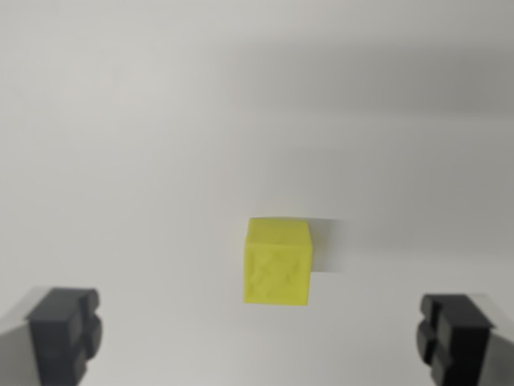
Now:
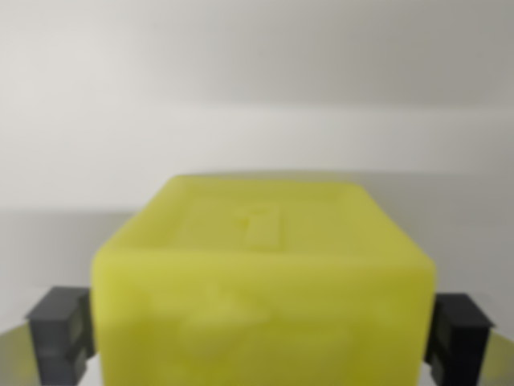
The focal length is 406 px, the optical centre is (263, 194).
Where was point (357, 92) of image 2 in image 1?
[306, 196]
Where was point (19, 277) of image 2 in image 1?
[199, 248]
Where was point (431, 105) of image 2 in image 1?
[328, 200]
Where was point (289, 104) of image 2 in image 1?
[286, 199]
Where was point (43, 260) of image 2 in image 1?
[207, 243]
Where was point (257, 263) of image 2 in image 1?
[277, 247]
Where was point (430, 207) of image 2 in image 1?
[330, 229]
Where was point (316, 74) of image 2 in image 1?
[294, 191]
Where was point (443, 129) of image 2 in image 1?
[332, 206]
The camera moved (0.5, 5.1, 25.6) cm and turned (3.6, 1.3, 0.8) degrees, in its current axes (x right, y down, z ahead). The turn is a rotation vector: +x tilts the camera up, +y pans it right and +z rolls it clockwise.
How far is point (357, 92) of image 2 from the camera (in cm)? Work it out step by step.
Same point in image 1: (306, 196)
Lens distortion: small
With the camera's turn undone = (306, 196) rotated by (-3.6, -1.3, -0.8) degrees = (297, 221)
Disparity in y = 221 - 92 = 129 px
Pixels from centre = 221 - 194 = 27 px
Depth = (focal length × move down - pixels from centre × move ahead) / disparity = (406 × 5.1 - 27 × 25.6) / 129 = (2070.6 - 691.2) / 129 = 1379.4 / 129 = 10.7 cm
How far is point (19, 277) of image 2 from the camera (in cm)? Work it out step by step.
Same point in image 1: (199, 248)
Lens distortion: small
With the camera's turn undone = (199, 248) rotated by (-3.6, -1.3, -0.8) degrees = (190, 275)
Disparity in x = 190 - 19 = 171 px
Pixels from centre = 190 - 263 = -73 px
Depth = (focal length × move right - pixels from centre × move ahead) / disparity = (406 × 0.5 - (-73) × 25.6) / 171 = (203 - (-1868.8)) / 171 = 2071.8 / 171 = 12.1 cm
